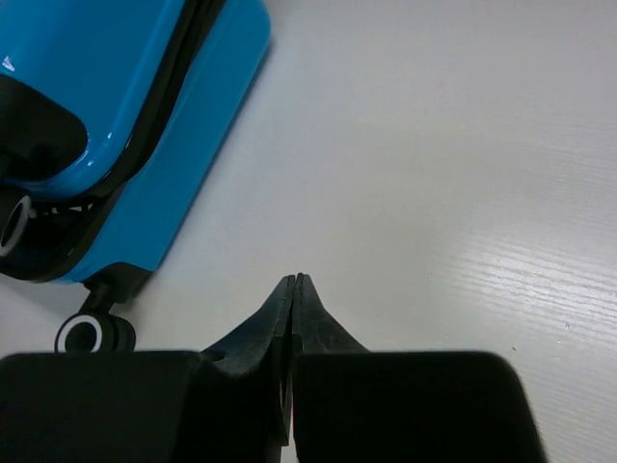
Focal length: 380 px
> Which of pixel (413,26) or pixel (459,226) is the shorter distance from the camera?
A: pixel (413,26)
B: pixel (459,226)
B
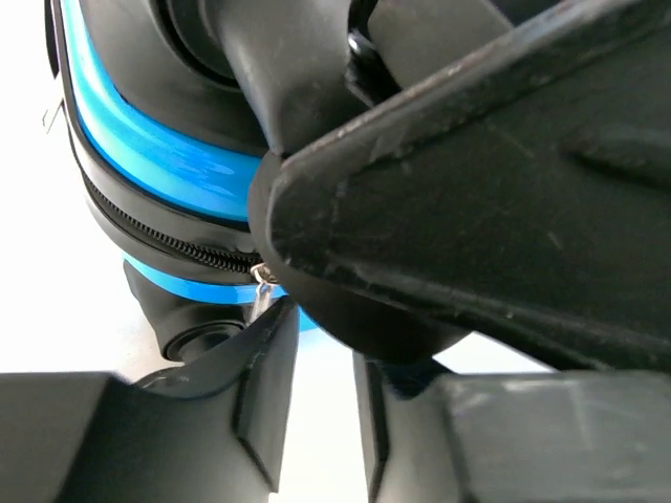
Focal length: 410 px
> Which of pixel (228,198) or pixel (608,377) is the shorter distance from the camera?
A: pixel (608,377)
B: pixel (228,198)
A
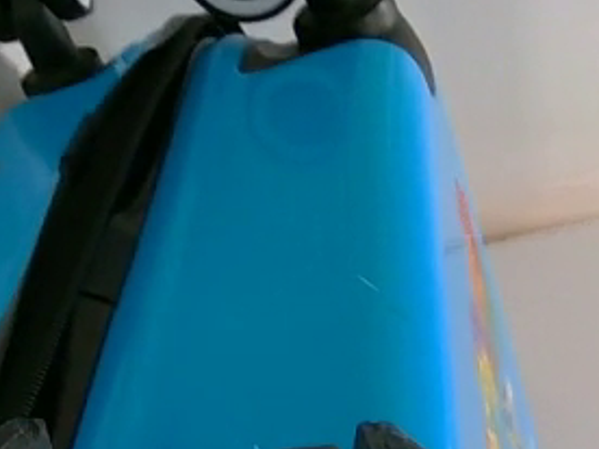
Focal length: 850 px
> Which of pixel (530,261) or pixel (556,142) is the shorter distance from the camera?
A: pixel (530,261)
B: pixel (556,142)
B
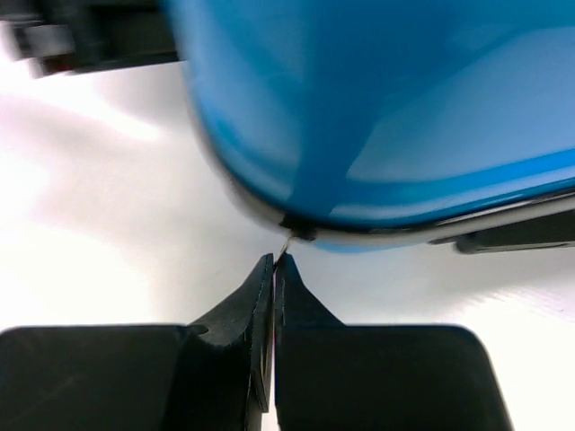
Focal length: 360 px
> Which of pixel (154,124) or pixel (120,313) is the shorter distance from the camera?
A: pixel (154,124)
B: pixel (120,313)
B
